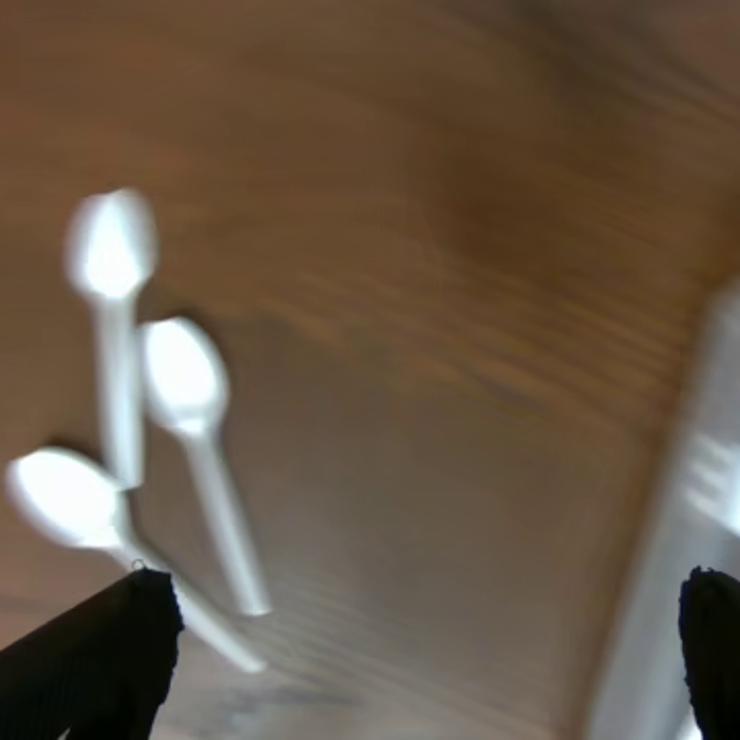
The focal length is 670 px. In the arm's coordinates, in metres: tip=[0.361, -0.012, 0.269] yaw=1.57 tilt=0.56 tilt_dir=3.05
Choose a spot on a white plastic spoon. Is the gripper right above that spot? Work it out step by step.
White plastic spoon: at (114, 235)
Going straight down, the gripper lands at: (390, 482)
Offset right in the picture ~ -0.158 m
Offset up in the picture ~ 0.137 m
Picture right, in the arm's axes = (cos(yaw), sin(yaw)) = (cos(1.57), sin(1.57)) = (0.001, 1.000)
Picture up, in the arm's axes = (-sin(yaw), cos(yaw)) = (-1.000, 0.001)
Move = offset right * picture right + offset up * picture up = -0.158 * (0.001, 1.000) + 0.137 * (-1.000, 0.001) = (-0.137, -0.158) m
Target = tip + move = (0.361, -0.012) + (-0.137, -0.158) = (0.224, -0.170) m
Distance to move = sqrt((-0.137)**2 + (-0.158)**2) = 0.209 m
Lined up (within 0.02 m)? 0.209 >= 0.02, so no
